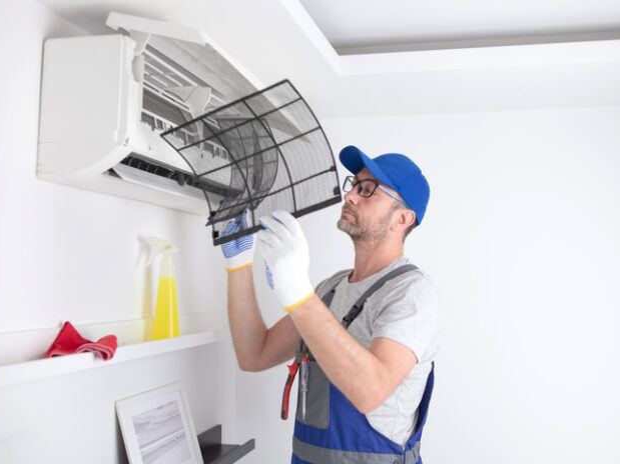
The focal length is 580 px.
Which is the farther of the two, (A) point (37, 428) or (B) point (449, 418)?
(B) point (449, 418)

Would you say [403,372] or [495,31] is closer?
[403,372]

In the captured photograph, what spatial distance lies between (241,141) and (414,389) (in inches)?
33.0

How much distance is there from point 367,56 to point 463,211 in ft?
2.84

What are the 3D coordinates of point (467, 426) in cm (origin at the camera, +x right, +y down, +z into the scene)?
(69, 86, 254)

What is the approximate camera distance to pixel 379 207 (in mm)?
1823

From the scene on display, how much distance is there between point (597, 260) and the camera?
253 cm

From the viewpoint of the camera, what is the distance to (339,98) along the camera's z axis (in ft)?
8.33

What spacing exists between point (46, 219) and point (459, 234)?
1.76 meters

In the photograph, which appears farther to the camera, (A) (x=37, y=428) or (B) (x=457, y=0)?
(B) (x=457, y=0)

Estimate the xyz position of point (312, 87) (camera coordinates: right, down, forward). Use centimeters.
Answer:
(1, -60, 239)

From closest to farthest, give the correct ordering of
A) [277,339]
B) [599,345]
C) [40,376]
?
1. [40,376]
2. [277,339]
3. [599,345]

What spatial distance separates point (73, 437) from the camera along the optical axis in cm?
162

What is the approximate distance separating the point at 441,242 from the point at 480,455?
0.95m

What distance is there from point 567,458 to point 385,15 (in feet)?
6.53

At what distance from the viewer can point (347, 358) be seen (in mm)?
1363

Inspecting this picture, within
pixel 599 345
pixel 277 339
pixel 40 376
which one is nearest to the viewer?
pixel 40 376

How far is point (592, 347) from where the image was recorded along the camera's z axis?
249 centimetres

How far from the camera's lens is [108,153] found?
4.88 feet

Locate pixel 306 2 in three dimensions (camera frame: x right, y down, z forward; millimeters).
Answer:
(-11, -817, 2061)

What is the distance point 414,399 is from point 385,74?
1252 mm

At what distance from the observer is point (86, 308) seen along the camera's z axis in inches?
67.4

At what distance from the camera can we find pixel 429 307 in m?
1.54
